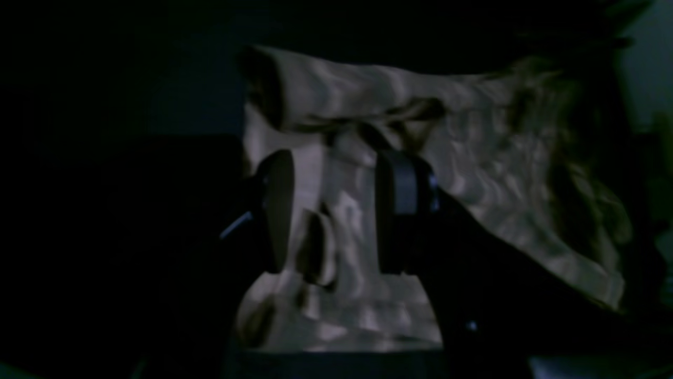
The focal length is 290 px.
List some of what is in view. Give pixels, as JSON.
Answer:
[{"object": "t-shirt", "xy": [473, 158]}]

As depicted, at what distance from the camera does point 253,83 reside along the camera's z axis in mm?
202
